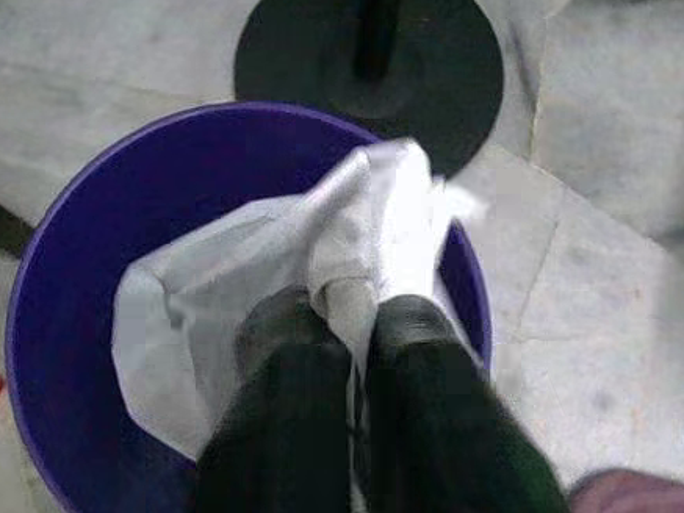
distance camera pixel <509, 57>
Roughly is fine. 71 cm
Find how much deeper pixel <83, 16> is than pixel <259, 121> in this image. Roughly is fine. 33 cm
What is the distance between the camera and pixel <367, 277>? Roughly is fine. 9 cm
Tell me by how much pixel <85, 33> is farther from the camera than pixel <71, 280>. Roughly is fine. 33 cm
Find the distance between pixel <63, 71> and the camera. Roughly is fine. 69 cm
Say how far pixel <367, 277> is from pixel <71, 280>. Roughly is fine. 33 cm
